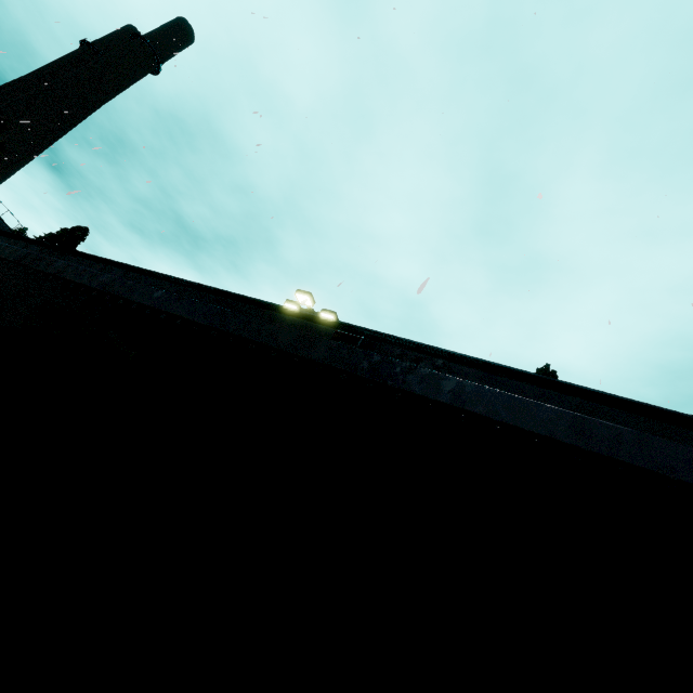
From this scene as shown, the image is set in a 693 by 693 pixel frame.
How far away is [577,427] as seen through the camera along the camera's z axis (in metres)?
1.03

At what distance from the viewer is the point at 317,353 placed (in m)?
1.36

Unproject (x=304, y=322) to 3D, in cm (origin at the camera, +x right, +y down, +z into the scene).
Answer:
(-18, -11, 153)

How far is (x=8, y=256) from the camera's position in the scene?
2.28 meters

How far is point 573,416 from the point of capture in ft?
3.43

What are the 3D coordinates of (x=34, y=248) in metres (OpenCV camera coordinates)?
(-2.13, -0.67, 2.36)

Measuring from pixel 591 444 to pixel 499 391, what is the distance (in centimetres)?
28

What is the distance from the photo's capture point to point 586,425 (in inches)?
40.4

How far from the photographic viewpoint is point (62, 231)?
36.2 meters

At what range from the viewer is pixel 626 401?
1.04 meters

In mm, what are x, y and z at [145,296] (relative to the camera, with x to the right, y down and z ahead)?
(-1024, -257, 1767)

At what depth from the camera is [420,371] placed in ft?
4.03

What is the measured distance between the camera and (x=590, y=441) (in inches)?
39.4

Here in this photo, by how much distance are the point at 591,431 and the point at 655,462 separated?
0.16 metres
